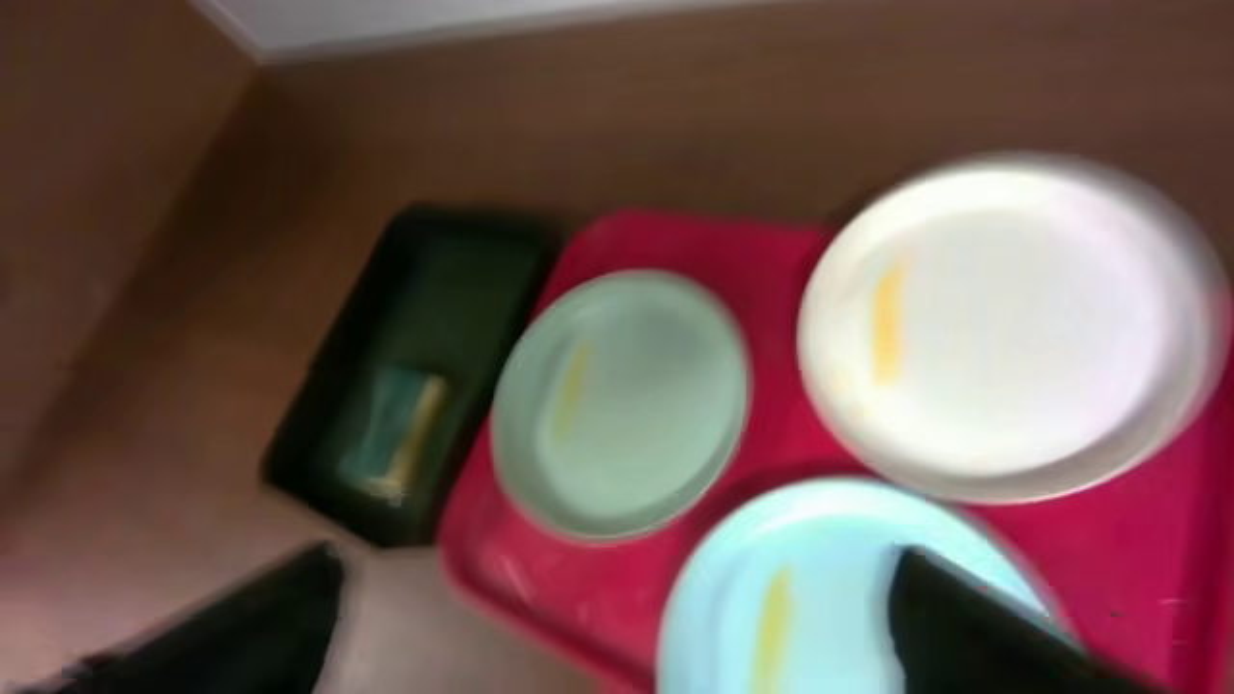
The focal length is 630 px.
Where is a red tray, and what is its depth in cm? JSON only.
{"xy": [1125, 542], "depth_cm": 29.0}
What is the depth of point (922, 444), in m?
0.341
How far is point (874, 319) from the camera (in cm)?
37.3
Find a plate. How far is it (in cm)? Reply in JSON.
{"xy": [623, 388], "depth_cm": 44.1}
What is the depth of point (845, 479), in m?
0.336
